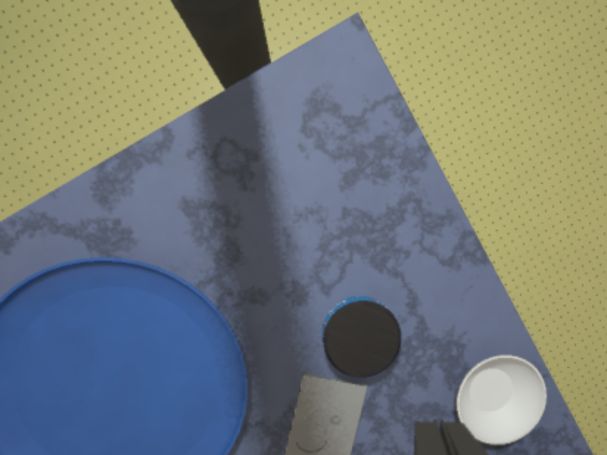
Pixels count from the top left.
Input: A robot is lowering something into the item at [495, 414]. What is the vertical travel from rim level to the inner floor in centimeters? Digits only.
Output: 2.8
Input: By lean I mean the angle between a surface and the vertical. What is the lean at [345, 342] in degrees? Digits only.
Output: 90
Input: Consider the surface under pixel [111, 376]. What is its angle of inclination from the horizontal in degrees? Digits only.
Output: 0
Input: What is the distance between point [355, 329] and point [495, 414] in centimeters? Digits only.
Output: 21.0
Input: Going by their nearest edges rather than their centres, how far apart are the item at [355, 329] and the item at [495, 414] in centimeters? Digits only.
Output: 8.0
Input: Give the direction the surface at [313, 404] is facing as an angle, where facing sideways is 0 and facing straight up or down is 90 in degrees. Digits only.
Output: 90
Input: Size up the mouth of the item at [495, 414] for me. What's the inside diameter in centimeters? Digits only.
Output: 10.0
